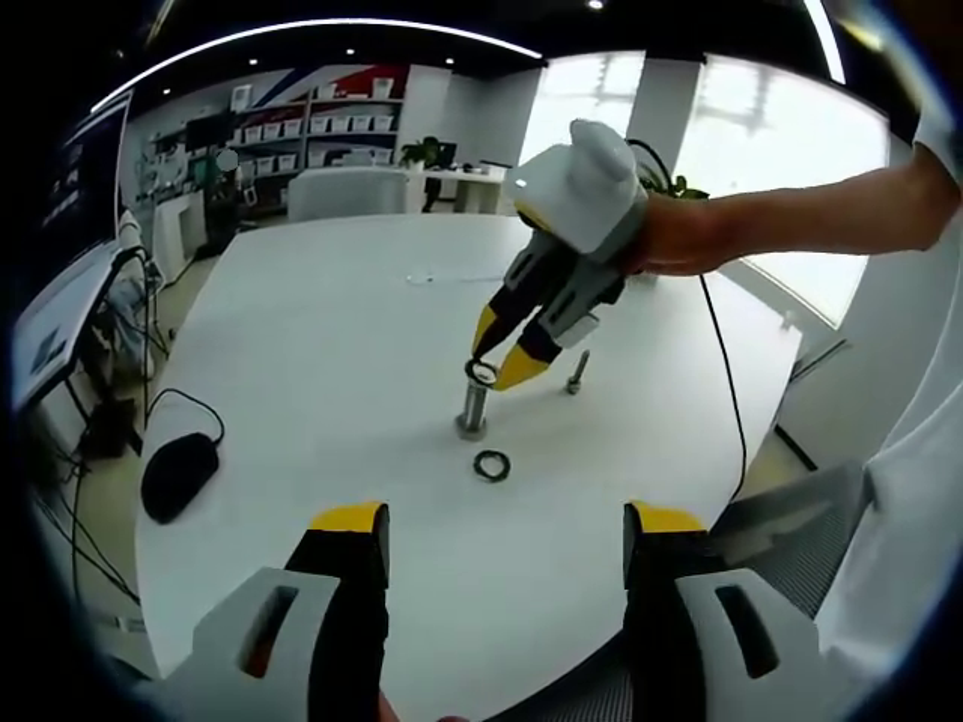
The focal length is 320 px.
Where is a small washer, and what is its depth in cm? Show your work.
Location: (486, 455)
Opposite edges: (476, 457), (508, 473)
Size in pixels = √((508 − 476)² + (473 − 457)²) = 36 px
Real size ≈ 3.4 cm
Depth = focal length × real size / size in pixels = 320 × 3.4 / 36 = 30.2 cm
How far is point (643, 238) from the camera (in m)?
0.190
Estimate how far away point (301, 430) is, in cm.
27.0
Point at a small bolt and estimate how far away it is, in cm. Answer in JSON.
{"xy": [574, 384], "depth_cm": 39.7}
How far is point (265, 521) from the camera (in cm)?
18.9
